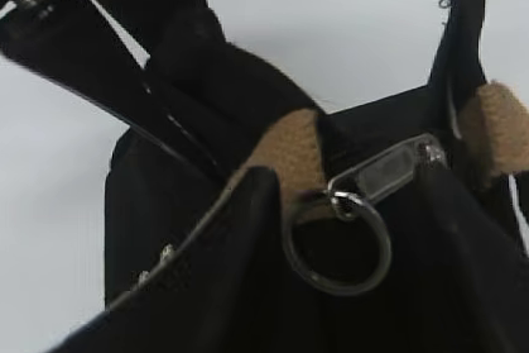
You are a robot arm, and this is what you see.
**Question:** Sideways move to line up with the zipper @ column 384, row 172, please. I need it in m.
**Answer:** 0.008 meters right

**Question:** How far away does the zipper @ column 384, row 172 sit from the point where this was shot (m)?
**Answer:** ~0.141 meters

